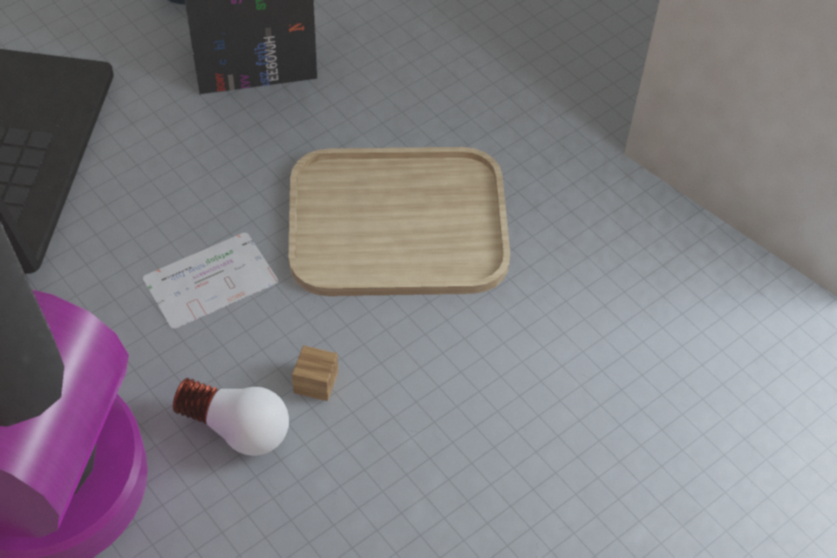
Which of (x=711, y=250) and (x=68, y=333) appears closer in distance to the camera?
(x=68, y=333)

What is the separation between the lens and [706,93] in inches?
37.68

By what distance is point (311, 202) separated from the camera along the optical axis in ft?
3.360

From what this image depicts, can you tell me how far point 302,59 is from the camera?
108.3 cm

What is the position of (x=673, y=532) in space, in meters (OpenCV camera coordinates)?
(0.167, 0.166, 0.874)

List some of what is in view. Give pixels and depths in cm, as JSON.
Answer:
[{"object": "block", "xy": [315, 373], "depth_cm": 90.8}, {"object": "card", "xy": [209, 280], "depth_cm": 98.1}]

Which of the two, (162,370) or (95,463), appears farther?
(162,370)

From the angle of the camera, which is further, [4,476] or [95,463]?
[95,463]

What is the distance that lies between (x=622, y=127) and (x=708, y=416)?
27.1 centimetres

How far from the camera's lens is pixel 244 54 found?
3.494ft

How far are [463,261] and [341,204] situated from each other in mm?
107

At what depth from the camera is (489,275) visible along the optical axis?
989 mm

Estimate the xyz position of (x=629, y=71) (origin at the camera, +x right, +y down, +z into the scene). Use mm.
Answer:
(178, -174, 1121)

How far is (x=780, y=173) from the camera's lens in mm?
953

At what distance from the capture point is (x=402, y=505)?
0.880 meters

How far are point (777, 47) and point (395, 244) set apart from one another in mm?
310

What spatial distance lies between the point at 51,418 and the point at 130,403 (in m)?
0.153

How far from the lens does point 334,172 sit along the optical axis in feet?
3.421
